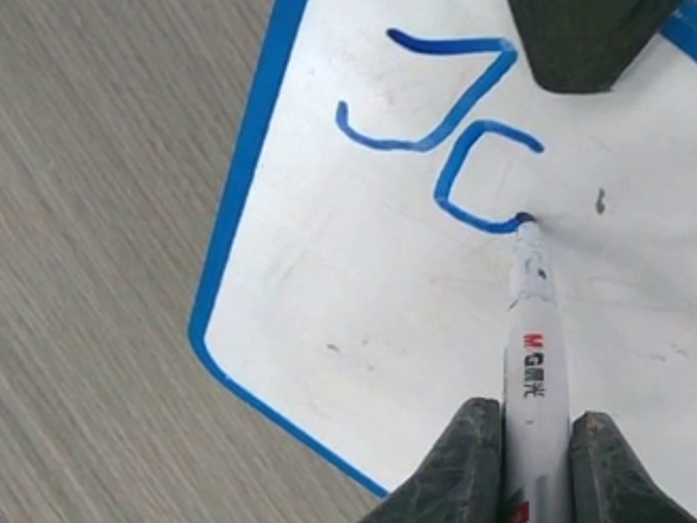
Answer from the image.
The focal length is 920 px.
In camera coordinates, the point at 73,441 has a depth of 13.4 inches.
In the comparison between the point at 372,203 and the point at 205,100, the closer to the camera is the point at 372,203.
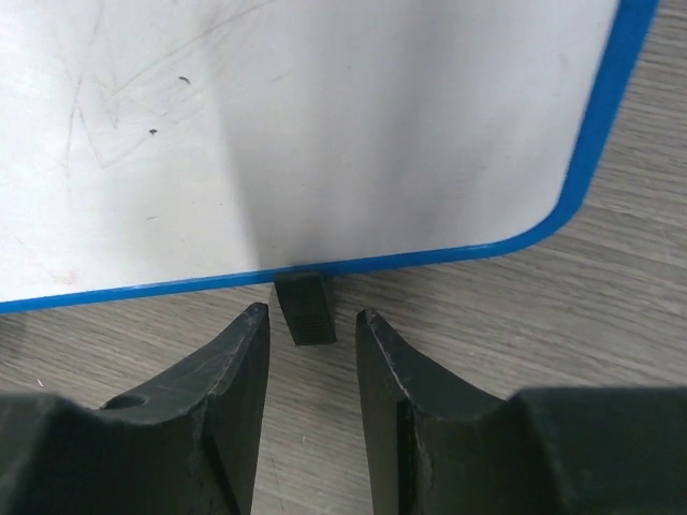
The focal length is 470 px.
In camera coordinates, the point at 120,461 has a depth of 1.7 inches.
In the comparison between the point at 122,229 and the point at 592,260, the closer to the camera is the point at 122,229.
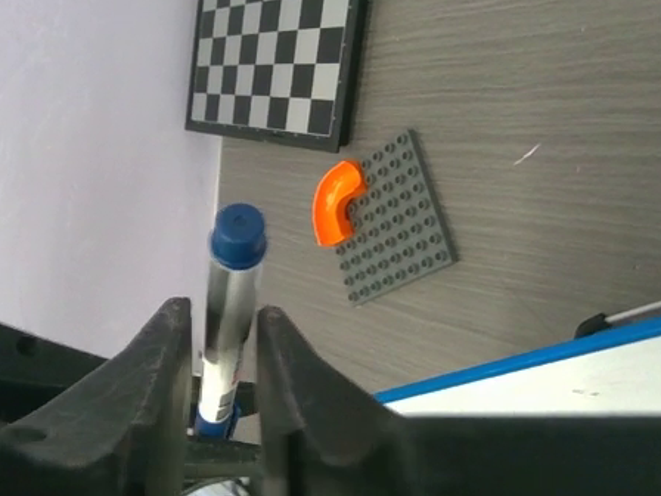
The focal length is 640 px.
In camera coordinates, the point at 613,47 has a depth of 18.3 inches.
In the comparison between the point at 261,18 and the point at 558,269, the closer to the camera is the point at 558,269.
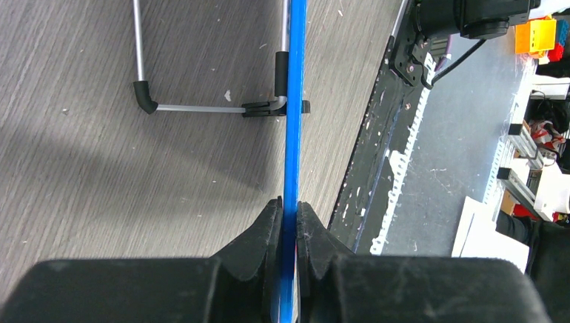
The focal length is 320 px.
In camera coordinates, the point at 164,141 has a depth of 10.9 inches.
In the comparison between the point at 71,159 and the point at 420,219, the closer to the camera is the point at 71,159.
